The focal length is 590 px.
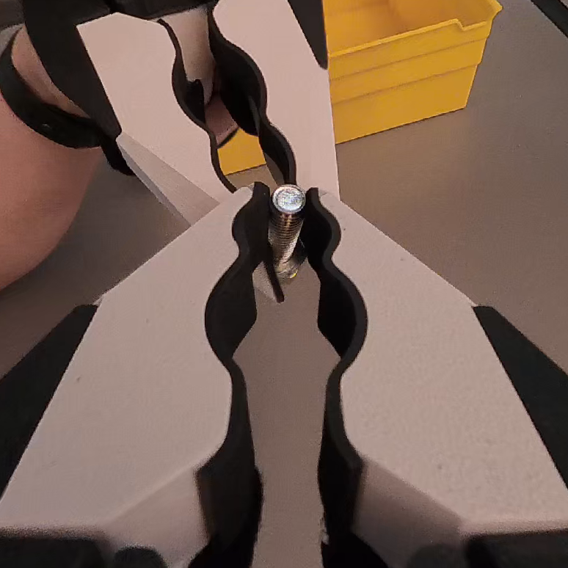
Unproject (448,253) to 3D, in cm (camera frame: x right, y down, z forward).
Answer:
(12.3, -2.4, 43.4)

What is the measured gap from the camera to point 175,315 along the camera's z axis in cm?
9.3

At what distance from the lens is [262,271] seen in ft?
0.524

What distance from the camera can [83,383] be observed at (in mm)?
82

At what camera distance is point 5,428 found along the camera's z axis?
7.6cm

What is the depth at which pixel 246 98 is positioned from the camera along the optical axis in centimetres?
19.7

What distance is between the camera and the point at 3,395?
0.265 ft

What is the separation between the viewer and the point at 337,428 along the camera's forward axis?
0.075 metres

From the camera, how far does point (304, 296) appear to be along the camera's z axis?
0.429 metres

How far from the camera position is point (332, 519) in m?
0.343
